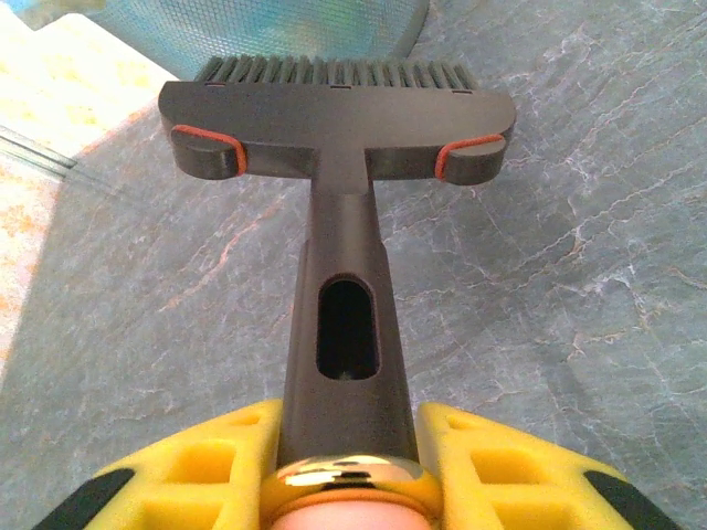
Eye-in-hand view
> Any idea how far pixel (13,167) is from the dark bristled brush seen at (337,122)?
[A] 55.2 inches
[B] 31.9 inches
[B]
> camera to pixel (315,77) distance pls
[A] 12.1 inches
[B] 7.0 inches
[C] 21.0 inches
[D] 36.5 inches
[B]
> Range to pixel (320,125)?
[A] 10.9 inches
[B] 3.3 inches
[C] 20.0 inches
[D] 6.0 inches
[D]
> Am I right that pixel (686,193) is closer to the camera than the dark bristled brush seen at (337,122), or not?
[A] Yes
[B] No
[B]
